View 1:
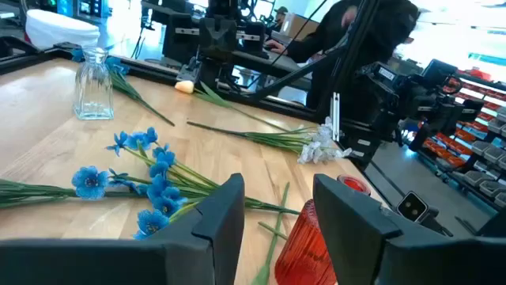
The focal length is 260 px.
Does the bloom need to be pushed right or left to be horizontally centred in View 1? right
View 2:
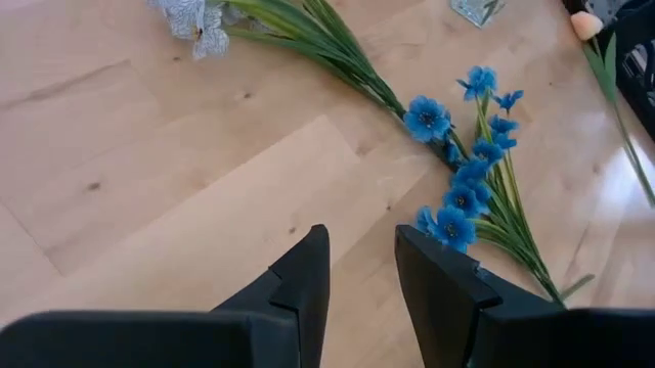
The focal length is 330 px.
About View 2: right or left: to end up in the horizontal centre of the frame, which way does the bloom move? left
